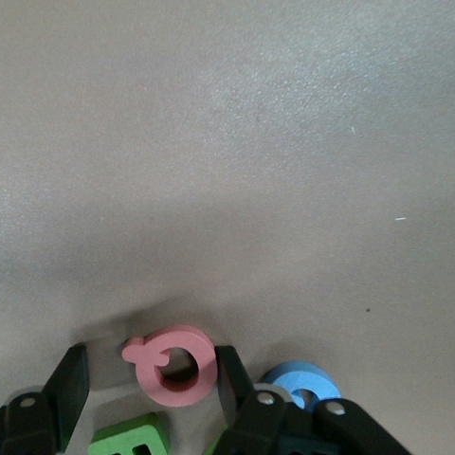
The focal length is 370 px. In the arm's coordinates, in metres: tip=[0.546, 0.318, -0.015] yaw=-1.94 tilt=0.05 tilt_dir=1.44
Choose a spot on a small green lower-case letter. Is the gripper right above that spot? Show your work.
Small green lower-case letter: at (141, 435)
Spot straight below the gripper: (152, 362)
Error right in the image ≈ -0.003 m
Error up in the image ≈ -0.023 m
Image right, in the arm's axes = (cos(yaw), sin(yaw)) = (cos(-1.94), sin(-1.94)) = (-0.361, -0.933)
Image up, in the arm's axes = (-sin(yaw), cos(yaw)) = (0.933, -0.361)
Move = error right × image right + error up × image up = -0.003 × (-0.361, -0.933) + (-0.023) × (0.933, -0.361) = (-0.020, 0.011) m
Target = tip + move = (0.546, 0.318) + (-0.020, 0.011) = (0.526, 0.329) m
Distance to move = √((-0.020)² + 0.011²) = 0.023 m
Lined up (within 0.02 m)? 0.023 ≥ 0.02, so no
